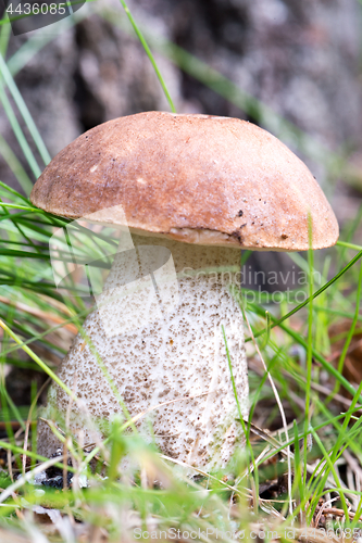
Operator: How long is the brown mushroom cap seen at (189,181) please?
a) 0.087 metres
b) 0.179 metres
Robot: a) 0.087 metres
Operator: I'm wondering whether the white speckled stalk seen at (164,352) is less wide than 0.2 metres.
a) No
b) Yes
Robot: b) Yes
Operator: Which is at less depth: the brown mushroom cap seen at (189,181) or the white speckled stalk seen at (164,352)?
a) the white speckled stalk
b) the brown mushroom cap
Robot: b) the brown mushroom cap
